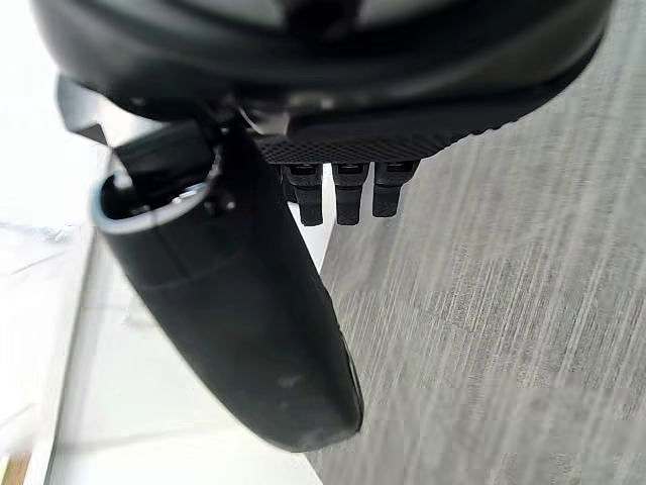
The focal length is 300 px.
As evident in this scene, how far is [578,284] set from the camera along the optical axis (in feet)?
1.880

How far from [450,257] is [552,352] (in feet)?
0.988

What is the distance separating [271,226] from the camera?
0.062 meters

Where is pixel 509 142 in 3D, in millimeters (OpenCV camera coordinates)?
(435, -251, 729)

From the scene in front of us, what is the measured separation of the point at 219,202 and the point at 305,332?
3.5 cm

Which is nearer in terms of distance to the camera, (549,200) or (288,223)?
(288,223)

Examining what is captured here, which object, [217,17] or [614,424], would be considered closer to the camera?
[217,17]

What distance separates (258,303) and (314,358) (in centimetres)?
2.3

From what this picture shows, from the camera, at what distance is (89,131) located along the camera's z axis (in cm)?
5.4

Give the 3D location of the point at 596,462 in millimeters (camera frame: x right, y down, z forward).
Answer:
(457, 365, 503)

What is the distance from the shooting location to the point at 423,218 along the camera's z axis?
0.900 meters

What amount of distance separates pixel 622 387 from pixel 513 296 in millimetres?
227

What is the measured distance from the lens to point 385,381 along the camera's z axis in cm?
91.3

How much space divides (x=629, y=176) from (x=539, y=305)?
0.926 ft

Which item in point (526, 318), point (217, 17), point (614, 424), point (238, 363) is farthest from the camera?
point (526, 318)

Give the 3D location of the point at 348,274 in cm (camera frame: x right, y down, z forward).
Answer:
(7.8, 10.0, 114.0)

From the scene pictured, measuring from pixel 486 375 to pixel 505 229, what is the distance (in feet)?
1.089

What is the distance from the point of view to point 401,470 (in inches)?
32.06

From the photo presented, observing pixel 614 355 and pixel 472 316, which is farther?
pixel 472 316

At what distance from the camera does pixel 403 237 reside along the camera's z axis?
0.953 meters

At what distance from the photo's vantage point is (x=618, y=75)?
0.571 metres

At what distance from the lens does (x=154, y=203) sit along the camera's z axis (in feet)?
0.179

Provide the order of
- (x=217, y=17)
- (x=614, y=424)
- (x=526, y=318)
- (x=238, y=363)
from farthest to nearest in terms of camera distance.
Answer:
(x=526, y=318) > (x=614, y=424) > (x=238, y=363) > (x=217, y=17)
